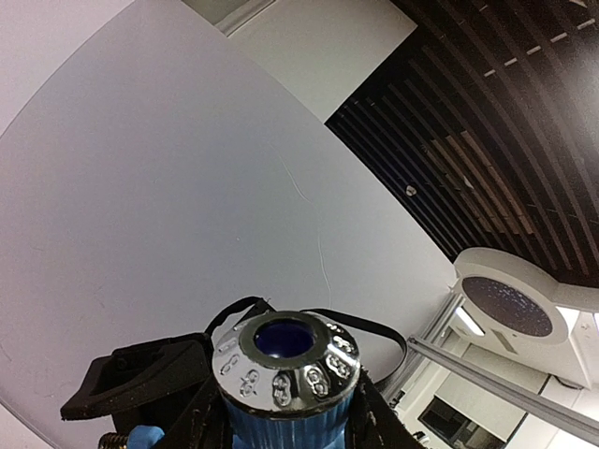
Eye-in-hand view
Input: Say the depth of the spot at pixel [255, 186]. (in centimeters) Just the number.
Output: 62.5
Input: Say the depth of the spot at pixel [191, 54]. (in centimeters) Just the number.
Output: 58.7
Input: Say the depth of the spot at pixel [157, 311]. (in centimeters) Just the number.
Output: 57.1
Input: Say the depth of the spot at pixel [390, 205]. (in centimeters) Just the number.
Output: 70.4
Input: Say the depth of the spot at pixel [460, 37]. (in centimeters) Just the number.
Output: 129.2
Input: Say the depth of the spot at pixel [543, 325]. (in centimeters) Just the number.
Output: 217.4
